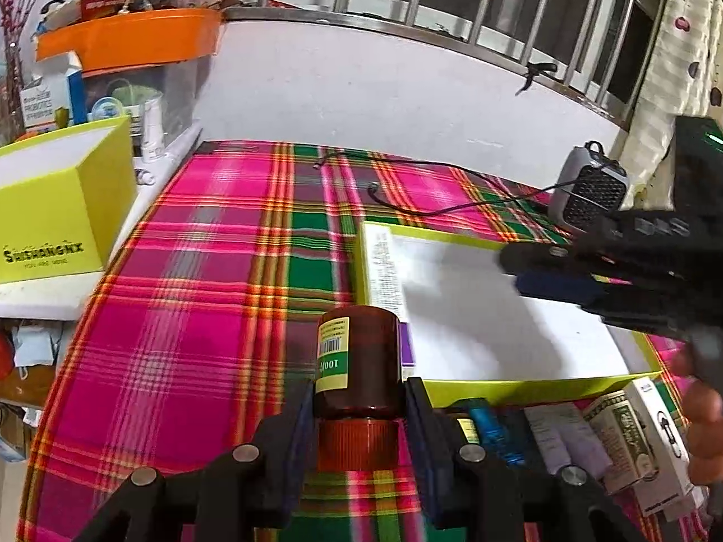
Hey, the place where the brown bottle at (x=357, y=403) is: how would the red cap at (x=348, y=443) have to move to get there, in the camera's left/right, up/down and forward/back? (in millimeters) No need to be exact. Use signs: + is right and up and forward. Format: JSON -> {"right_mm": 3, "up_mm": 14, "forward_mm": 1}
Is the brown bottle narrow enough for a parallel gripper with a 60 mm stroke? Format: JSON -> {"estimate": true}
